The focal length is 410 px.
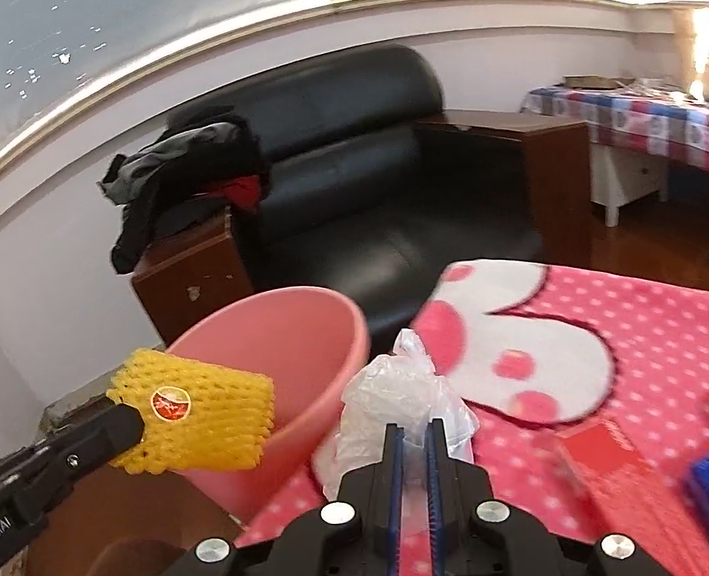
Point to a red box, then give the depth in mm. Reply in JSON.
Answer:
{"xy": [615, 468], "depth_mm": 162}

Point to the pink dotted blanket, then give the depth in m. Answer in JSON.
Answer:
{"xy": [642, 356], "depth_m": 0.242}

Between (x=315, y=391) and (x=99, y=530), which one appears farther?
(x=99, y=530)

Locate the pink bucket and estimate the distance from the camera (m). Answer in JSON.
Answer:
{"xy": [304, 350], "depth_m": 0.438}

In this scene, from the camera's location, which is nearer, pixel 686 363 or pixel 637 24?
pixel 686 363

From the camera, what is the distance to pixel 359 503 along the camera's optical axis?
80mm

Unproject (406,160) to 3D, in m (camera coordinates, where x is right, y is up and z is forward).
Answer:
(0.137, 0.357, 1.093)

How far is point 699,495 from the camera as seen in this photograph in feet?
0.436

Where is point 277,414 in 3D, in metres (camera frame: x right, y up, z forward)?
(-0.095, -0.150, 0.470)

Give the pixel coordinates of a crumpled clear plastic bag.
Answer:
(393,396)

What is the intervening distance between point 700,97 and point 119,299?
2235 mm

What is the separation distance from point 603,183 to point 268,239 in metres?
1.229

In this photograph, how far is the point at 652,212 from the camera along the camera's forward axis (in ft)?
4.519

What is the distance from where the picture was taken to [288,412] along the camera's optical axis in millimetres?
470

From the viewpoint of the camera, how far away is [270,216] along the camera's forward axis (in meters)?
1.037

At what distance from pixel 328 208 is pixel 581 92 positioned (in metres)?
1.055

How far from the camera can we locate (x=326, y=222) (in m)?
1.089

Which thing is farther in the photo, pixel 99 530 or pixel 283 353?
pixel 99 530

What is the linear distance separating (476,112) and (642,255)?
2.524 ft

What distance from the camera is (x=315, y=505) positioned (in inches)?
8.61

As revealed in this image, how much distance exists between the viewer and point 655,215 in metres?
1.351
